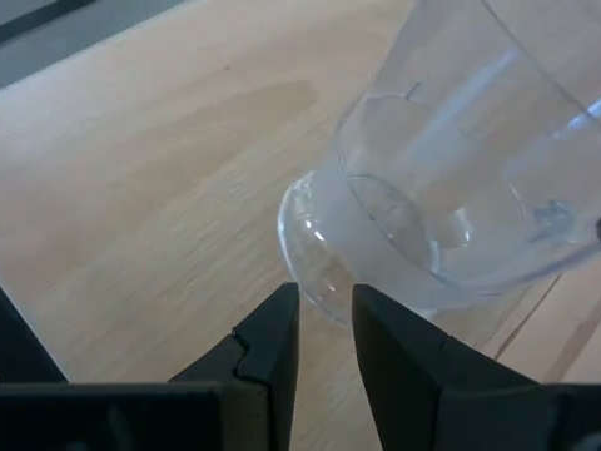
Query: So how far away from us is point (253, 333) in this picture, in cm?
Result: 7.4 centimetres
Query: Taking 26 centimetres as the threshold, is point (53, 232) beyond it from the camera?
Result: No
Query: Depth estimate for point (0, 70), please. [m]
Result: 1.270 metres
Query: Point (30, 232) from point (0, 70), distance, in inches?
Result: 59.7 inches
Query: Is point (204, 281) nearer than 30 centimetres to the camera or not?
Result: Yes
